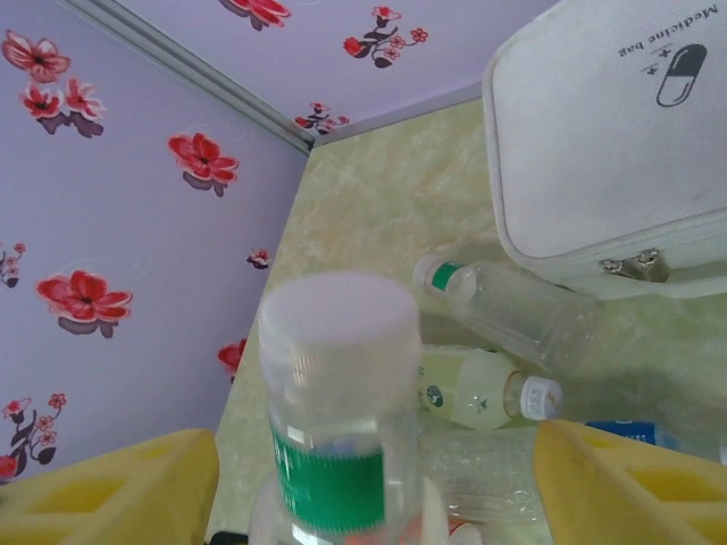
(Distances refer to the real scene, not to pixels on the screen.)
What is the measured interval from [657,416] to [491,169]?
20.5cm

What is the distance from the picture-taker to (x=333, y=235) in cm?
62.6

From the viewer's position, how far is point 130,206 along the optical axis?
64.8cm

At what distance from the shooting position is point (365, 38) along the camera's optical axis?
52.7 centimetres

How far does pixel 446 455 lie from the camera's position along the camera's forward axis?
386mm

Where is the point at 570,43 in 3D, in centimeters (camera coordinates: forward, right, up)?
(32.3, 15.1, 17.0)

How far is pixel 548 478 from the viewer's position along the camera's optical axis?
0.09m

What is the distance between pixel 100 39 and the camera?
612mm

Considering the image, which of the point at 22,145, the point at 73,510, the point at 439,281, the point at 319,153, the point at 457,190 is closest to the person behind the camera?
the point at 73,510

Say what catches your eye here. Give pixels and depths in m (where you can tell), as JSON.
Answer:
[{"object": "white-capped bottle", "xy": [337, 375]}, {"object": "rounded white box", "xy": [613, 136], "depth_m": 0.277}]

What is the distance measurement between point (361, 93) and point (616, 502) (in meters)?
0.64

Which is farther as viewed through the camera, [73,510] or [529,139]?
[529,139]

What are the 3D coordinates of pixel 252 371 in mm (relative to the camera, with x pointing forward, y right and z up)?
(656, -169, -146)

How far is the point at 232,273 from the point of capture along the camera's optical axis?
29.73 inches

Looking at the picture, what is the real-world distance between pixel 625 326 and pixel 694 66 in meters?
0.17

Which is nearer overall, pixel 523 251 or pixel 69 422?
pixel 523 251

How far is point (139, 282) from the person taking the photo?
662mm

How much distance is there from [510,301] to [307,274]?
35.9cm
